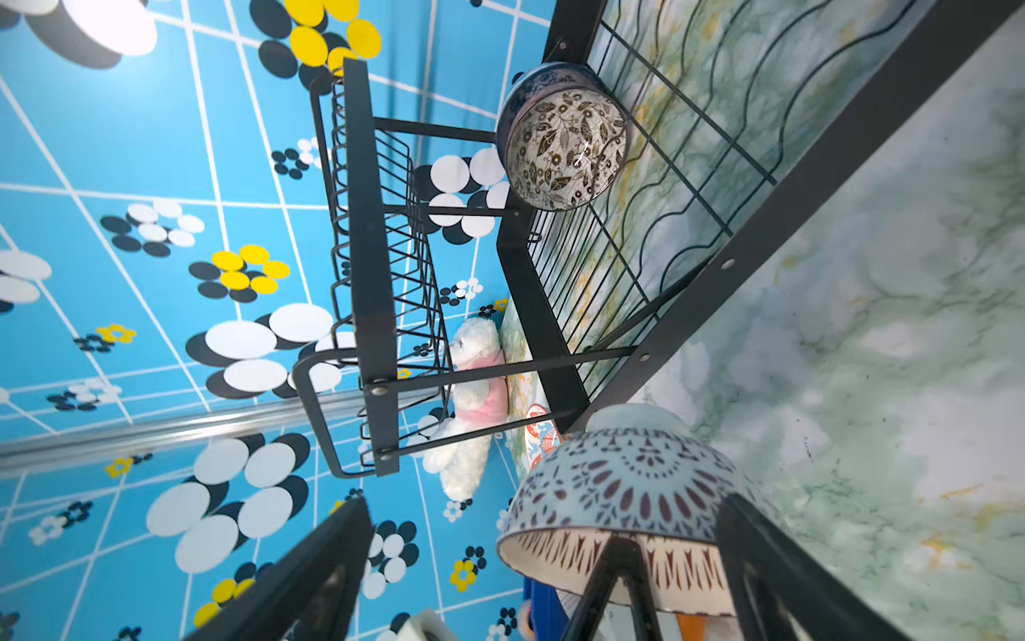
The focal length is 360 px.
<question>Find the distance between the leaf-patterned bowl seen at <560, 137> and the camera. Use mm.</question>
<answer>Its depth is about 317 millimeters.</answer>
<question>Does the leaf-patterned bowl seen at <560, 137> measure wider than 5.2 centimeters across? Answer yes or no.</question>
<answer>Yes.</answer>
